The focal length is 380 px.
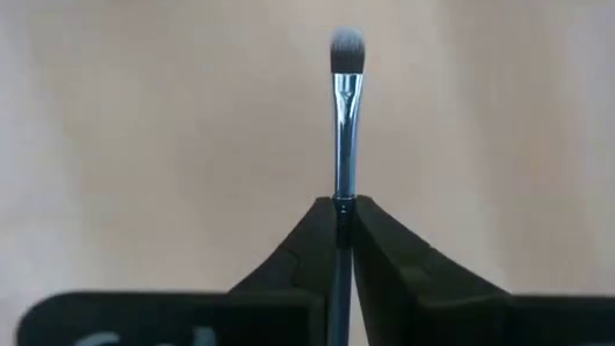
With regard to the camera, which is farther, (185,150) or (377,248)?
(185,150)

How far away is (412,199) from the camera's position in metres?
0.171

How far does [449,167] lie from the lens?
0.554 feet

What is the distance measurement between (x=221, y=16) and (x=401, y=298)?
0.442 ft

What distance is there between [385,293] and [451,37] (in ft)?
0.407

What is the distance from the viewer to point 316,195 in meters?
0.171

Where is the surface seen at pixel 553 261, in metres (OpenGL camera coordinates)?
(0.113, -0.041, -0.177)

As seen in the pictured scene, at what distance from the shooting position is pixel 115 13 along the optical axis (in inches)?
6.11

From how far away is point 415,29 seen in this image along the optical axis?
0.158 metres

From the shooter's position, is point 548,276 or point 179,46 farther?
point 548,276

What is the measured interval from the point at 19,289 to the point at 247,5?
16.6cm

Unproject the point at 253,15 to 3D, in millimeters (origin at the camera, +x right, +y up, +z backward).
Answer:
(-23, 65, -156)

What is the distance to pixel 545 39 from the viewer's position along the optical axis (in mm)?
159

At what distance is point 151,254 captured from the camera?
0.574 ft

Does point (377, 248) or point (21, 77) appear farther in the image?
point (21, 77)

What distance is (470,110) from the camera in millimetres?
164

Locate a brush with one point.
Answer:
[344,103]

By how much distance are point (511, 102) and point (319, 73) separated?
0.274 feet
